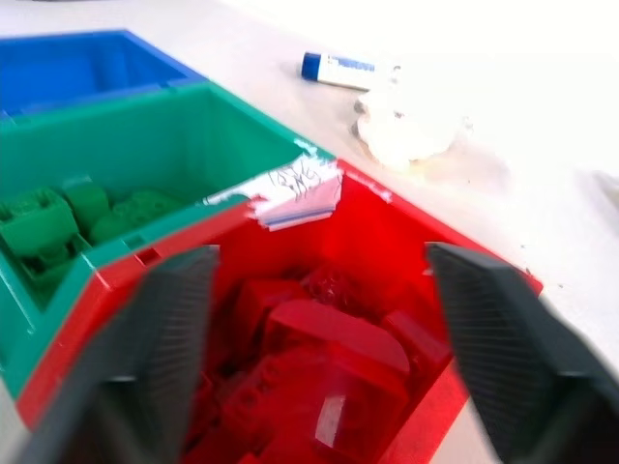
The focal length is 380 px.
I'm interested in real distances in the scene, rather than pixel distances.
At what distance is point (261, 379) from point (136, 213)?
139 millimetres

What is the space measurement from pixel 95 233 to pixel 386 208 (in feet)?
0.530

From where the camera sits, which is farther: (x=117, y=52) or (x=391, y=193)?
(x=117, y=52)

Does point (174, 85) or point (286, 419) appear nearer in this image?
point (286, 419)

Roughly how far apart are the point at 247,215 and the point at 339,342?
0.214 ft

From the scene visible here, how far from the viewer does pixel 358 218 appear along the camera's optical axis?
200mm

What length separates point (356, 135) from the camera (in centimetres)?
39.9

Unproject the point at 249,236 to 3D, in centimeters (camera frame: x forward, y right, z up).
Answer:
(16.7, -2.4, -0.2)

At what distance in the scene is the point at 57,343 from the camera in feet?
0.419

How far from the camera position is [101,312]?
0.125 m

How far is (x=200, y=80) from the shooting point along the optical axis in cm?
25.8

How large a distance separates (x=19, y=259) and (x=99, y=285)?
8.8 cm

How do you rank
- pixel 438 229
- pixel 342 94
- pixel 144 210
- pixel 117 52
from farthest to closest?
pixel 342 94
pixel 117 52
pixel 144 210
pixel 438 229

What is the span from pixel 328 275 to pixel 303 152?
6.9cm

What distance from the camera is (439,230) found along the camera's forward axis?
0.176 metres

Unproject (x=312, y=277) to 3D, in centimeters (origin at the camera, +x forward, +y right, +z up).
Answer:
(19.8, 0.4, -2.4)

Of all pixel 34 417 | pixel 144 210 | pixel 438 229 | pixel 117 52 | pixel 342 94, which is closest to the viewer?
pixel 34 417

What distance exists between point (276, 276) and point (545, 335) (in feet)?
0.485

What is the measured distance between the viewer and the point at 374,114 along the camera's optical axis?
0.363 metres

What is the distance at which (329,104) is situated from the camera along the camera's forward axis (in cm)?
44.8

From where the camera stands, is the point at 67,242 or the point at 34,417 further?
the point at 67,242

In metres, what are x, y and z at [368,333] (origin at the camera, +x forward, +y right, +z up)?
(0.161, 0.027, -0.043)

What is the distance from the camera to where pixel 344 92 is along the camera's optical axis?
482 millimetres
